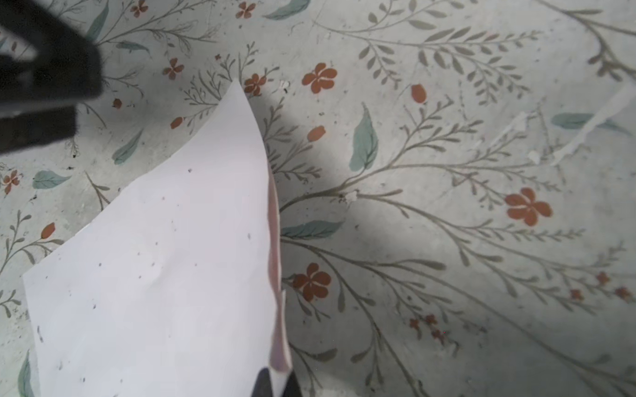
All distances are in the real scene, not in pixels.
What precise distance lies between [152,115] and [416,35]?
14.9 cm

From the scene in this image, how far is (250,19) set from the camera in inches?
7.21

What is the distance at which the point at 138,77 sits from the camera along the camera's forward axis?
0.616ft

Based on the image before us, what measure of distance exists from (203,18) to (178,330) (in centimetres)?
17.2

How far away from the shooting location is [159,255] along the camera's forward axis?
14.7 centimetres

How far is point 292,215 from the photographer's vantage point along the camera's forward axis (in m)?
0.147

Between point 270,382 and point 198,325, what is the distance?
6.4 centimetres

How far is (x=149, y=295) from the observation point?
0.142 m

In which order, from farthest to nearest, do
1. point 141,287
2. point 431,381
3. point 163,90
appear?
point 163,90
point 141,287
point 431,381

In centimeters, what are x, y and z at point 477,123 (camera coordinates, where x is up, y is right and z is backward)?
(3.0, 6.7, -14.4)

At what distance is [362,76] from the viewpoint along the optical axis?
6.29 inches

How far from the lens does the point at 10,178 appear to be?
0.186m

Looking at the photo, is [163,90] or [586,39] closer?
[586,39]

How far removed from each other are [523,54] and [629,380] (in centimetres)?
11.9

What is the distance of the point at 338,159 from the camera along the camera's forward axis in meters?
0.150

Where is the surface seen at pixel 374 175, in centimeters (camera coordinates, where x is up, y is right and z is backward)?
(1.0, 2.4, -14.5)

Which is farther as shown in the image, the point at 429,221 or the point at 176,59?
the point at 176,59

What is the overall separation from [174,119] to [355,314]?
13.9cm

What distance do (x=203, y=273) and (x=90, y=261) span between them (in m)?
0.073

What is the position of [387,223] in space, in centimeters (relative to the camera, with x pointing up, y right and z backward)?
(-1.0, 2.9, -13.9)

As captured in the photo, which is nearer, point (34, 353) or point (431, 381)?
point (431, 381)

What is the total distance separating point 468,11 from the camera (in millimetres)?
159

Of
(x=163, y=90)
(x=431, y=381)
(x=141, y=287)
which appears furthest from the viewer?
(x=163, y=90)
